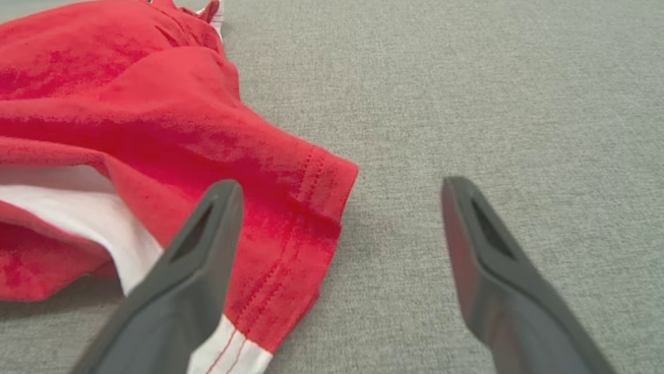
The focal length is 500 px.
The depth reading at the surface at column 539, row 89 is 282 millimeters.
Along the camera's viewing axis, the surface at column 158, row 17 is 234 millimeters out.
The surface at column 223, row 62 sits 227 millimeters from the camera.
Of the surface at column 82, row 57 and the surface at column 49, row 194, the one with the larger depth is the surface at column 82, row 57.
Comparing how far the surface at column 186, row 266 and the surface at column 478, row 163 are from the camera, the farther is the surface at column 478, row 163.
